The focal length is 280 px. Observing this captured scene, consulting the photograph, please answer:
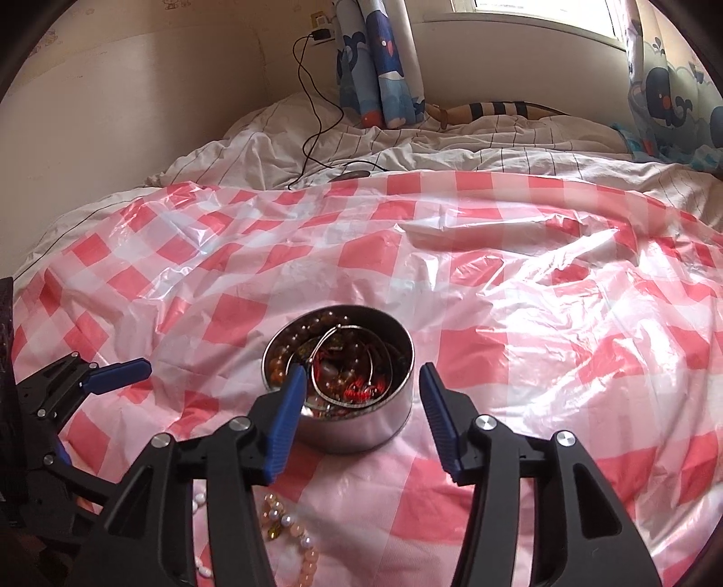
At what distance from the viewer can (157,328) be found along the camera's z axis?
0.276 m

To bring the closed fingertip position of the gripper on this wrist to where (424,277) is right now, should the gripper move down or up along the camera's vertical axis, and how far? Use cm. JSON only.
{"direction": "up", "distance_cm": 6.2}

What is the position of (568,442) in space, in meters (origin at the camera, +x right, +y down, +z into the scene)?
(0.063, 0.043, 0.060)

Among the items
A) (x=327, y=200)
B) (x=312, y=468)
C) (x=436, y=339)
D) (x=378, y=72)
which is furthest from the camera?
(x=378, y=72)

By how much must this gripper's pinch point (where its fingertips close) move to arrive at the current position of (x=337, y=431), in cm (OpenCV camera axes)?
(-1.5, 3.5, 1.3)

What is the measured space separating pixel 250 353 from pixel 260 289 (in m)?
0.072

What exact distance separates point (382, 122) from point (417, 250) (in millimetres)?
581

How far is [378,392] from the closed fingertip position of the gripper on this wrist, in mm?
48

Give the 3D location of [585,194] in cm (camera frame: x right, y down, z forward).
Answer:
(32.4, -15.9, 28.4)

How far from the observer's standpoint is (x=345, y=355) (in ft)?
0.674

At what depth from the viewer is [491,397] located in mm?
159

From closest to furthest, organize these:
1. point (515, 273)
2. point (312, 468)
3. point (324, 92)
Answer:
point (312, 468)
point (515, 273)
point (324, 92)

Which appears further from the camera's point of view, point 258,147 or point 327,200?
point 258,147

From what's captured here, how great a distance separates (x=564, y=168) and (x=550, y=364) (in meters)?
0.453

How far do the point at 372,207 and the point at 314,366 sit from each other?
0.899ft

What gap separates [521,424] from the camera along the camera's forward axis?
0.137 metres

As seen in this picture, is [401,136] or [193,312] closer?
[193,312]

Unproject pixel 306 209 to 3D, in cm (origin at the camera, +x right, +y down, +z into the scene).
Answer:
(-10.0, -16.4, 46.2)

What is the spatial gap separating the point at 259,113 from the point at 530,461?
3.071 feet

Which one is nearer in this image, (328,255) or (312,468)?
(312,468)

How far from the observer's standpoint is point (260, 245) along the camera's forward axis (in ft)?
1.190

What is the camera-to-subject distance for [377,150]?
620 mm

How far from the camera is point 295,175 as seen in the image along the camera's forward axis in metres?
0.640

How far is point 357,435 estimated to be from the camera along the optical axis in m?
0.147

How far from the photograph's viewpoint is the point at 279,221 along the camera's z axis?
1.467 feet

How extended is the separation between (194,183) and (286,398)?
0.555m

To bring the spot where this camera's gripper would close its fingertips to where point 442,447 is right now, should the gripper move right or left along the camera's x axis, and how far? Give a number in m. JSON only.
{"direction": "right", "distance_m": 0.025}
